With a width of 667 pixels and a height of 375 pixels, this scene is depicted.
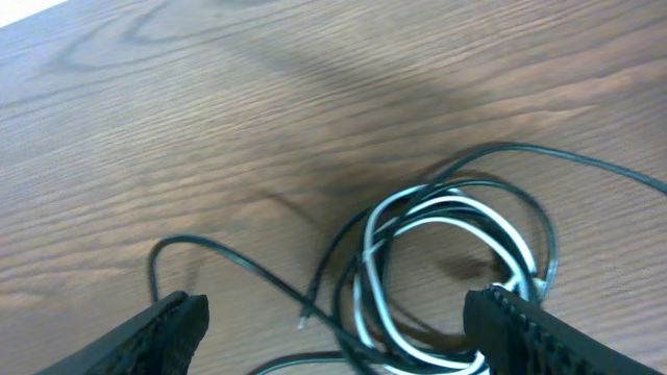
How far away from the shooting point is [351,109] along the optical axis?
277mm

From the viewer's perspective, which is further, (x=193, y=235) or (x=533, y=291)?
(x=193, y=235)

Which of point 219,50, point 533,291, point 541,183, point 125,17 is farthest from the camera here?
point 125,17

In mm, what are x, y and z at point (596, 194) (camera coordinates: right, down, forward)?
(172, 4, 222)

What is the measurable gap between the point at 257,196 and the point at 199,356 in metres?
0.12

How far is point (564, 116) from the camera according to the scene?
0.24 metres

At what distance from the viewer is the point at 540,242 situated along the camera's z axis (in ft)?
0.72

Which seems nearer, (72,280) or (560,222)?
(560,222)

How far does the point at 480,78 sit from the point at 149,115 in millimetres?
294

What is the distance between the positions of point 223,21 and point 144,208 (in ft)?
0.65

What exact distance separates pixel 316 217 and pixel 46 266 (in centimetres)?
23.4

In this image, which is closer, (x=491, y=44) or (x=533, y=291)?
(x=533, y=291)

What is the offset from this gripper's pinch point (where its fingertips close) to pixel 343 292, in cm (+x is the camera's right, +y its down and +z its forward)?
(0.6, 3.7, 13.6)

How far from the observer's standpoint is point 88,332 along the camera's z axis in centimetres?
25.5

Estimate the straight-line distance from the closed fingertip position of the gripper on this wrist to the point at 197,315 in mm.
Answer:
39

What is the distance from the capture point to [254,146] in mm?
282

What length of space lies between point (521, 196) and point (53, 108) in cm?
43.8

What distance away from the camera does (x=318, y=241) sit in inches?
9.68

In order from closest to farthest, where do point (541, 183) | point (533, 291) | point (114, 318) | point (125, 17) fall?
point (533, 291), point (541, 183), point (114, 318), point (125, 17)

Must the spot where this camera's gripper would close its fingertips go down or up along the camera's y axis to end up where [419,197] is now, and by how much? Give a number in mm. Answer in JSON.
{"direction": "up", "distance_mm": 27}

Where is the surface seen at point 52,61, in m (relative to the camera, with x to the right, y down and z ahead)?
(-0.310, -0.138, 0.366)

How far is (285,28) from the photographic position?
1.049 feet

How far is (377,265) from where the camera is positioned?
0.22 meters

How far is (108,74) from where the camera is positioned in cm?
34.3

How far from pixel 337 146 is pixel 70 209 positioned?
24.3cm

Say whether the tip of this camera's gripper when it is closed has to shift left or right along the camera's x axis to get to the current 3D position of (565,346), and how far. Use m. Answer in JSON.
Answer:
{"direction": "right", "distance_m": 0.042}

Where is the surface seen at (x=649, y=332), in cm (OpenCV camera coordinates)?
(17.9, 8.3, 19.2)
